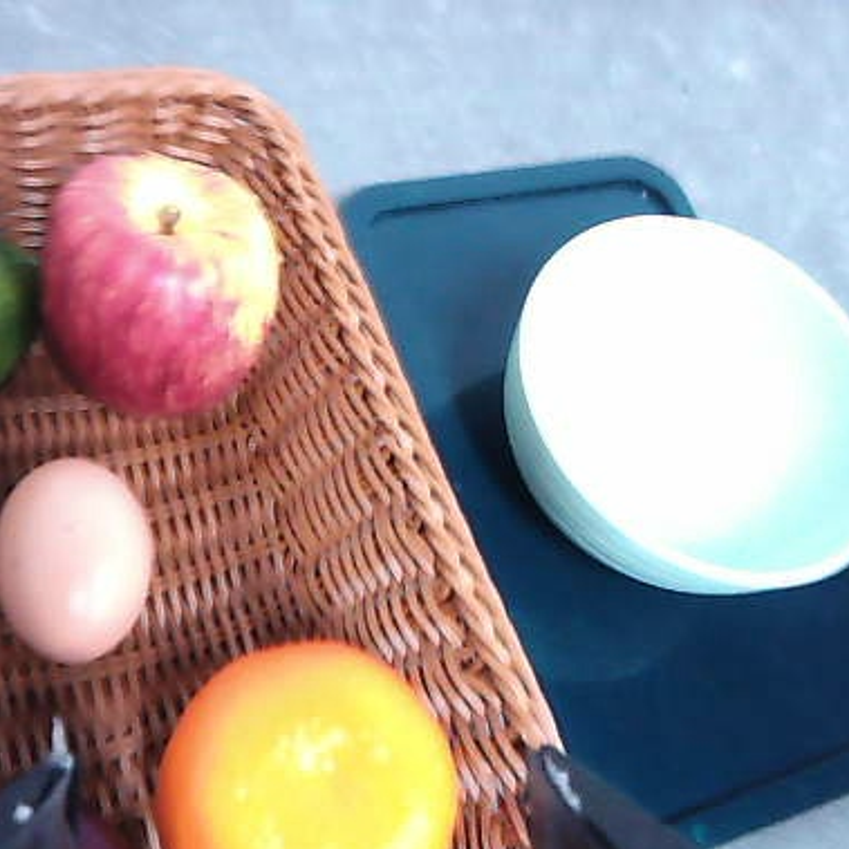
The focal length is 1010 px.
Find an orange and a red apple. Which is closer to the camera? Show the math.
Orange: pixel (308, 800), depth ≈ 24.4 cm
Red apple: pixel (162, 256), depth ≈ 27.8 cm
Compare the depths: 24.4 < 27.8
Closer: orange
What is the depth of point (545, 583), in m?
0.36
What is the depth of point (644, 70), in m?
0.48
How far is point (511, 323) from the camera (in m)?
0.40
